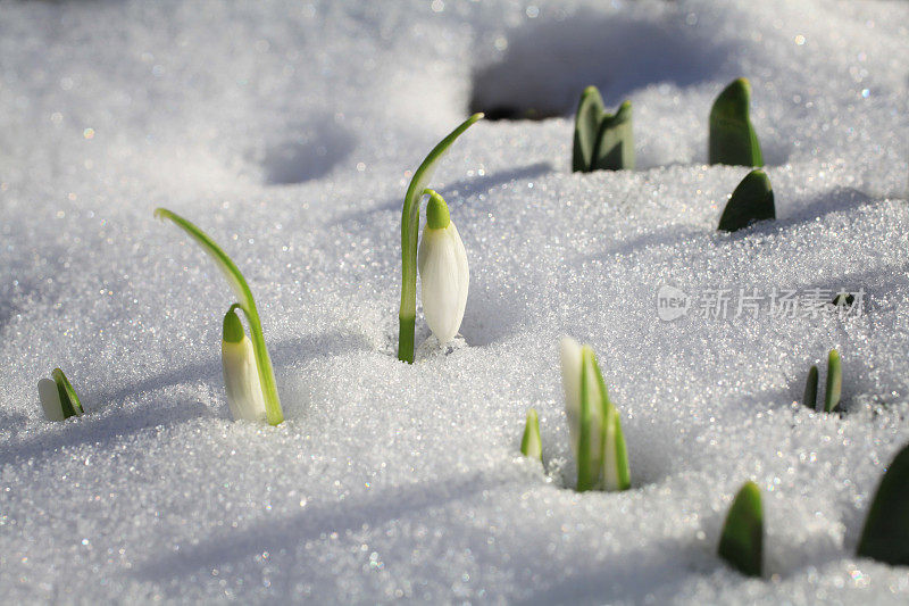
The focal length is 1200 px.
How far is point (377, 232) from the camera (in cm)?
30.1
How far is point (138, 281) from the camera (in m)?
0.292
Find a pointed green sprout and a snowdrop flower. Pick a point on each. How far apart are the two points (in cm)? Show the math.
Pointed green sprout: pixel (411, 239), depth: about 24.2 cm
Snowdrop flower: pixel (442, 271), depth: about 24.0 cm
Offset across the image: about 0.9 cm
Depth offset = 24.2 - 24.0 = 0.2 cm
Total distance = sqrt(offset across the image^2 + depth offset^2) = sqrt(0.9^2 + 0.2^2) = 0.9 cm
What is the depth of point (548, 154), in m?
0.330
